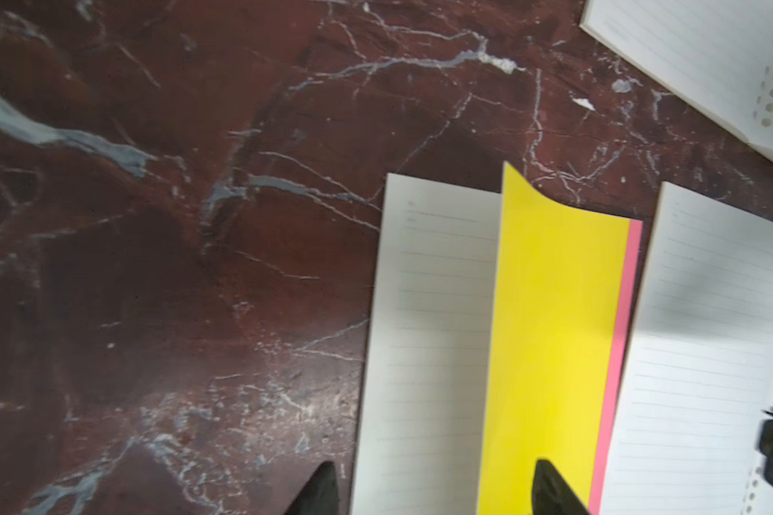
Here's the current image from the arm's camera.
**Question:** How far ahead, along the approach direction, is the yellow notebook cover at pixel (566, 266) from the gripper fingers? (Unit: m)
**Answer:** 0.119 m.

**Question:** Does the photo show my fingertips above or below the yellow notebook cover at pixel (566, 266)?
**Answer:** Below.

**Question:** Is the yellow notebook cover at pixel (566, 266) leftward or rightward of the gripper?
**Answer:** Right.

